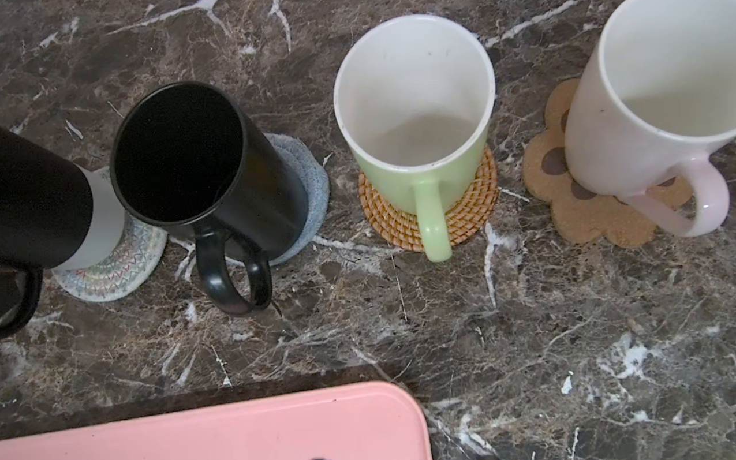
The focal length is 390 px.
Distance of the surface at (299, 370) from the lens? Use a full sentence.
Seen from the camera, the surface at (299, 370) lies at a depth of 28.5 centimeters.
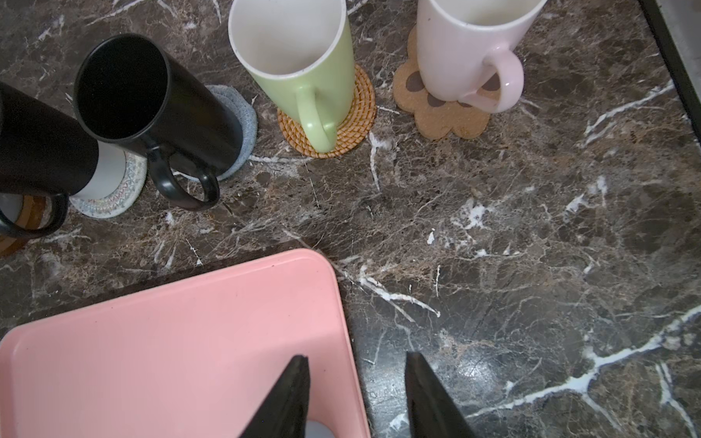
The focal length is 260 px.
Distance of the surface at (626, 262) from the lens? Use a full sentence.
Seen from the camera, the surface at (626, 262) lies at a depth of 22.8 centimeters.
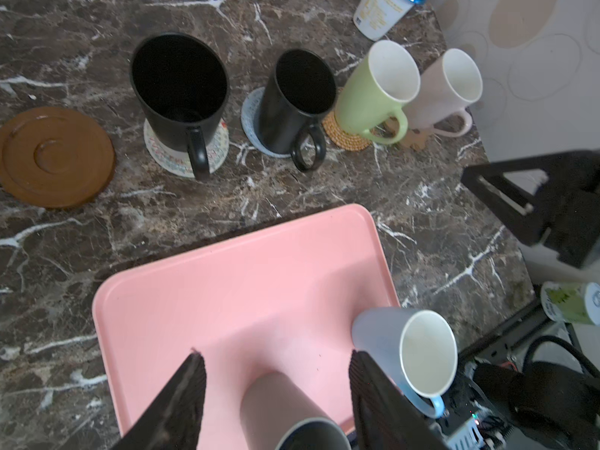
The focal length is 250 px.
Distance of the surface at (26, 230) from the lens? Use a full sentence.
Seen from the camera, the surface at (26, 230) lies at a depth of 23.8 centimeters.
